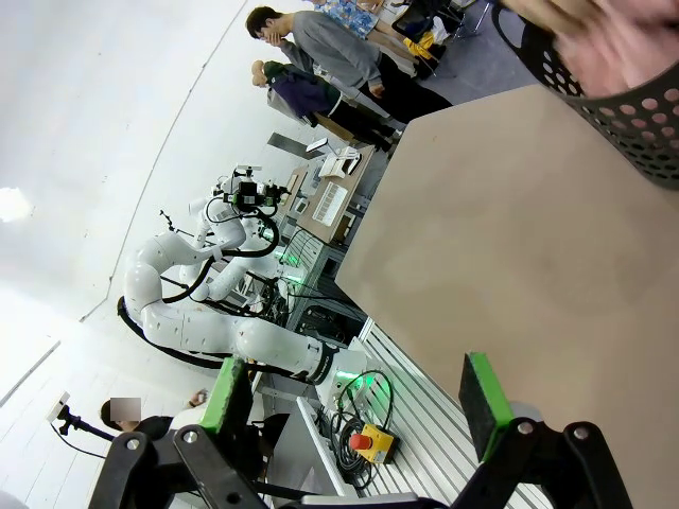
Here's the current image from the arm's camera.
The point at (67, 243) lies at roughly 3139mm from the camera.
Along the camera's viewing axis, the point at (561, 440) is 94mm out.
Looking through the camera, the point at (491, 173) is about 686mm away.
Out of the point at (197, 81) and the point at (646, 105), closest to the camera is the point at (646, 105).
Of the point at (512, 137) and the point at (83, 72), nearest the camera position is the point at (512, 137).
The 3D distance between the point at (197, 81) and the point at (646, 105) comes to 3721mm.
